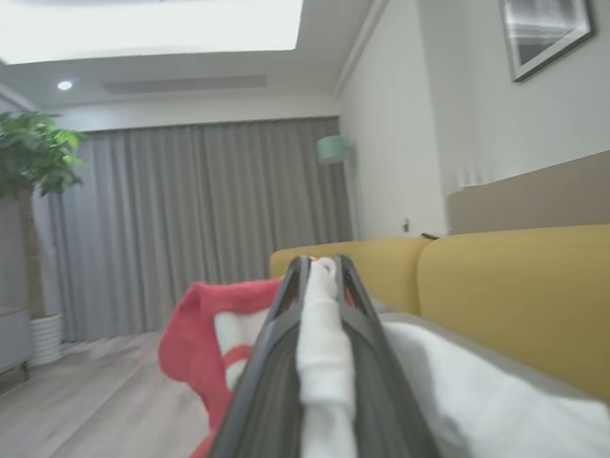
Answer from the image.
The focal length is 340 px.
Which of these two is further from the camera: pixel column 34, row 384, pixel column 214, row 91?

pixel column 214, row 91

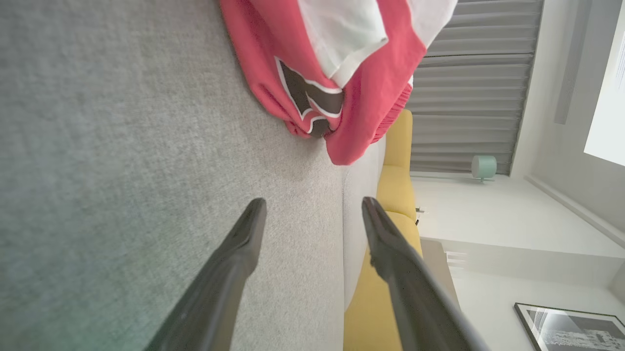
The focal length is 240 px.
Which of these two is further from the camera: pixel column 52, row 215, pixel column 204, row 90?

pixel column 204, row 90

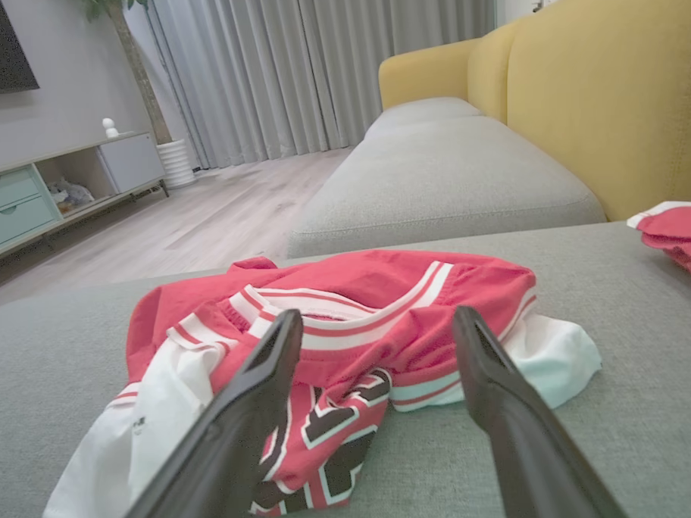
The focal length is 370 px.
Which of these two is further from the camera: pixel column 353, row 84, pixel column 405, row 362?

pixel column 353, row 84

